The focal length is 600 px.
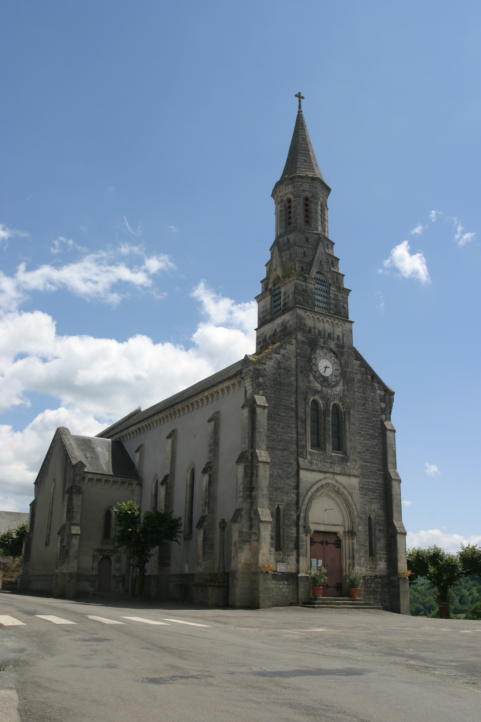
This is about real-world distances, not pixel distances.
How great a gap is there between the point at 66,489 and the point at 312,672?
30746mm

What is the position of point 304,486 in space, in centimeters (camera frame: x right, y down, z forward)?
(313, 613, 2912)

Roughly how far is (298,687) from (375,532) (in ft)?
80.2

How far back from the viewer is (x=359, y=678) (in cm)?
905

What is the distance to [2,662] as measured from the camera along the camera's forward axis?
9383 mm

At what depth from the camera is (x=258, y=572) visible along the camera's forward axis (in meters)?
26.1

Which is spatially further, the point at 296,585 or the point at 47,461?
the point at 47,461

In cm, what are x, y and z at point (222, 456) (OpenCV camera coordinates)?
(-92, 492, 3081)

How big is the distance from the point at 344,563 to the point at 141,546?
424 inches

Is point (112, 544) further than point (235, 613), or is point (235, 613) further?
point (112, 544)

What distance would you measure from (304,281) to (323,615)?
17.5 meters

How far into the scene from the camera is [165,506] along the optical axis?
35812mm

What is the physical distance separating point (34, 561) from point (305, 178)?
31924mm

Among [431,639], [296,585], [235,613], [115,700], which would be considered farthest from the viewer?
[296,585]

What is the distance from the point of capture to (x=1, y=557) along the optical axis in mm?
59156

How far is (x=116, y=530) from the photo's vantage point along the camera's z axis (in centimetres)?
3847

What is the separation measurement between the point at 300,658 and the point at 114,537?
24.0 meters

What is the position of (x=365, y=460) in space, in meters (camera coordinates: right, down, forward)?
(6.72, 5.36, 32.06)

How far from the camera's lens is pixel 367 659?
11438mm

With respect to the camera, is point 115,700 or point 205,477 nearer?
point 115,700

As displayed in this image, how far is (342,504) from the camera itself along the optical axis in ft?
100

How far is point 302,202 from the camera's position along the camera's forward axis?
35.9 metres

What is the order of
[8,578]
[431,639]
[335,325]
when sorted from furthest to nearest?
[8,578], [335,325], [431,639]
